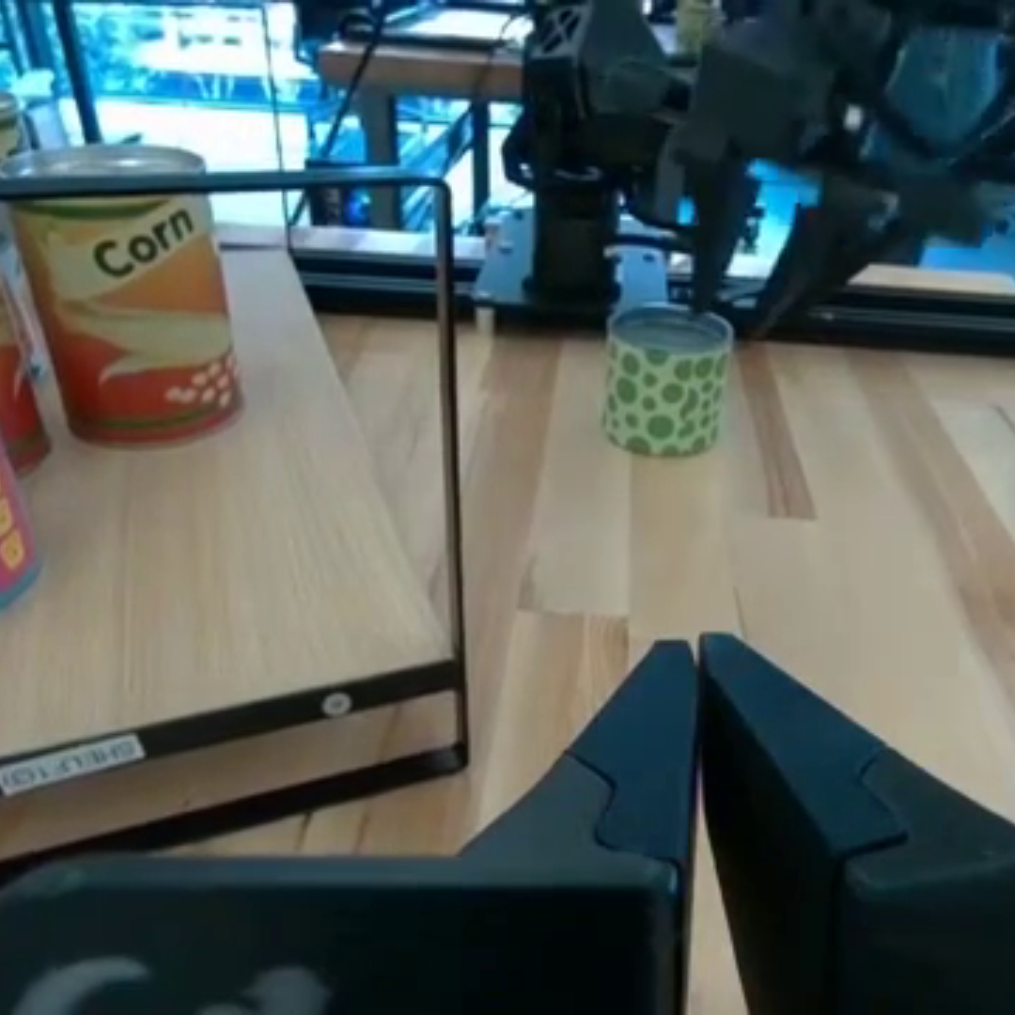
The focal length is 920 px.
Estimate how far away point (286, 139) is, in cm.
334.5
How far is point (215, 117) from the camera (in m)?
3.409
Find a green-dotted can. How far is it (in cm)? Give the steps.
Pixel: (669, 342)
Opposite edges: (654, 455), (674, 305)
Size in the image = √((674 − 654)² + (455 − 305)²) = 151 px
True size ≈ 8.0 cm
Distance from the camera = focal length × true size / size in the image = 920 × 8.0 / 151 = 48.7 cm
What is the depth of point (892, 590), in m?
0.382
